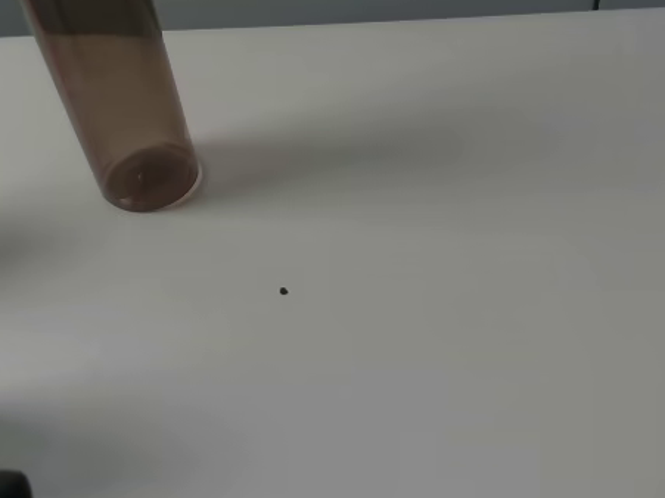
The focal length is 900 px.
How far does the camera sit from pixel column 86, row 407? I need it in inches. Answer in JSON. Answer: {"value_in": 18}
Along the viewing direction, how far away is the bottle near column 102, row 53? I need it in inches. Answer in JSON. Answer: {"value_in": 19}
Please tell me the depth of pixel column 9, row 177 as seen from the camera. I need it in inches. Answer in JSON. Answer: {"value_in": 23}
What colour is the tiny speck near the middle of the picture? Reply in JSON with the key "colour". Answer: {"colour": "black"}
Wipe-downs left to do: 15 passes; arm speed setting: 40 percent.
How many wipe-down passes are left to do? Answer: There are 15 passes left to do.
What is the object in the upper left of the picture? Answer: It is a see-through, brownish container that looks like a cup or bottle, partly cut off by the top edge.
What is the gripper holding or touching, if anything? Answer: The gripper does not appear to be holding or touching anything.
